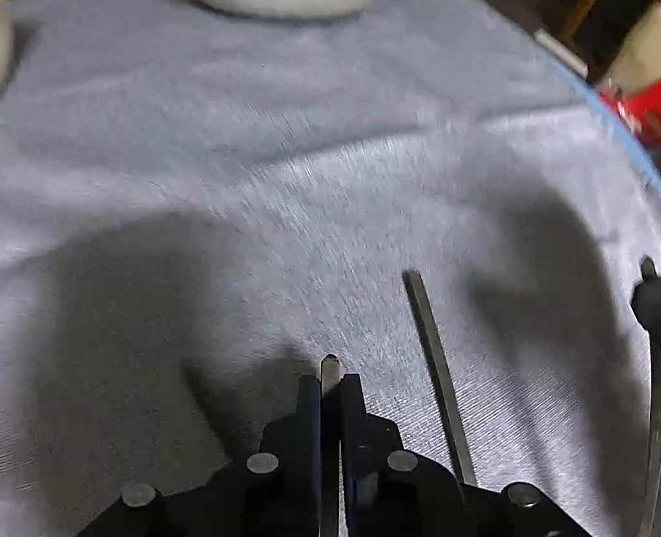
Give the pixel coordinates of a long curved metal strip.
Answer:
(656,422)

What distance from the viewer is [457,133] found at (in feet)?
0.778

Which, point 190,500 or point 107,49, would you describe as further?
point 107,49

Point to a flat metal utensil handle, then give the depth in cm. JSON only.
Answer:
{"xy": [330, 518], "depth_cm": 10.1}

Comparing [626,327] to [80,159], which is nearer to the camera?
[80,159]

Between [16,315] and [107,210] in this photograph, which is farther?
[107,210]

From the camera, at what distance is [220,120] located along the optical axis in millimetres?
200

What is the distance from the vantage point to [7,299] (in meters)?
0.131

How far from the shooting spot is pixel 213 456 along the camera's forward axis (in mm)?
127

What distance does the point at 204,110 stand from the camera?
0.662 feet

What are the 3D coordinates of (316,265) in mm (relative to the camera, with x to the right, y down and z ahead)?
(-6, -1, 171)

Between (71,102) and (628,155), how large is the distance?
480mm

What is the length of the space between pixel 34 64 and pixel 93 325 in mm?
225

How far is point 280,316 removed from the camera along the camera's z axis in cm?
15.8

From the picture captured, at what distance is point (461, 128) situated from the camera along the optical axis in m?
0.241

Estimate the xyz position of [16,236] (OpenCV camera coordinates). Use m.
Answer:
(-0.151, -0.017, 0.145)

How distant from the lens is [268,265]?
0.167 m

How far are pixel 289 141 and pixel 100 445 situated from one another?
0.171 m

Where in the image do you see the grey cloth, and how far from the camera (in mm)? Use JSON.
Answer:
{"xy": [228, 154], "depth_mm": 190}

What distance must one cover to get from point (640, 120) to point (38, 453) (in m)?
1.797
